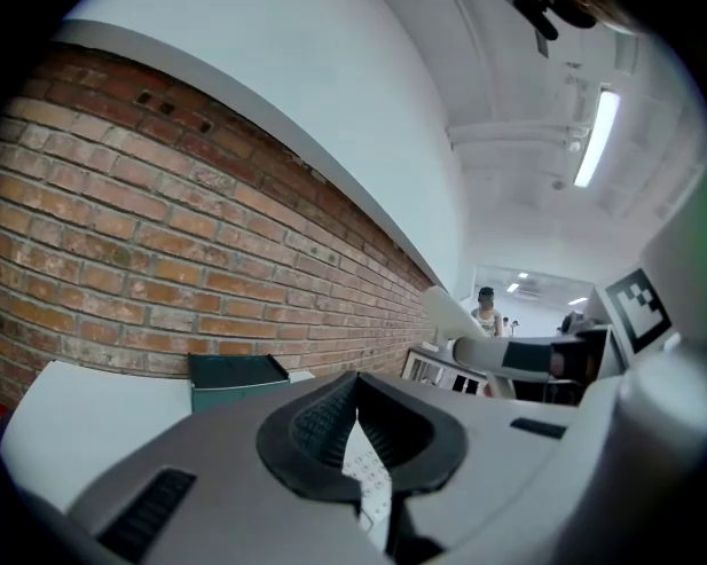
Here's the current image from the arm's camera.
**Question:** How far back from the lens is the spot at pixel (481, 251) in feet?
**Answer:** 8.2

**Question:** Does the camera see the spot at pixel (393, 204) from a shorter distance than the spot at pixel (400, 359)? Yes or no?
**Answer:** yes

**Question:** Which is farther from the spot the photo was taken from, the spot at pixel (496, 196) or the spot at pixel (323, 224)?
**Answer:** spot at pixel (496, 196)

